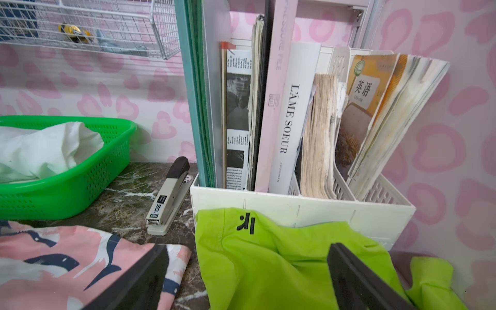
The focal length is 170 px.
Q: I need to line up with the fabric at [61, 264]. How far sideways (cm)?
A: Left by 26.3 centimeters.
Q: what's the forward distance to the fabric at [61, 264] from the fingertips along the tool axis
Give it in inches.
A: Around 3.5 inches.
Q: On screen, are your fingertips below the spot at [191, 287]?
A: No.
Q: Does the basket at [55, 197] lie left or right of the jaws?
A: Left.
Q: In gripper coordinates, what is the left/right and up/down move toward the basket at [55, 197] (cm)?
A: Left by 30.2 centimeters and down by 8.9 centimeters.
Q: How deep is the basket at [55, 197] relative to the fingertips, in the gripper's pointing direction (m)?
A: Around 0.151 meters.
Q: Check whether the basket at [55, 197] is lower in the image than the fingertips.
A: No.
